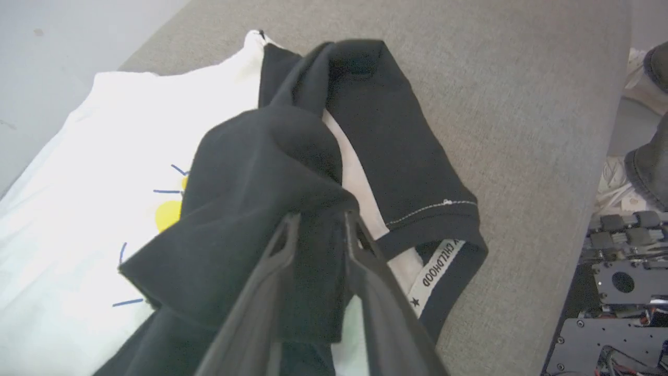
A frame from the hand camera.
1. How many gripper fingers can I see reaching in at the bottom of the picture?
Two
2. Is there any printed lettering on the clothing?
Yes, there is
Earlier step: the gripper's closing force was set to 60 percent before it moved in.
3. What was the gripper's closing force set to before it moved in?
The closing force was set to 60 percent.
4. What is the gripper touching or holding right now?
Black fabric
5. Is pixel (361, 101) at a shallower depth than pixel (124, 117)? Answer yes or no.
yes
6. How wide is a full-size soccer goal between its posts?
About 7.3 metres (24 feet)
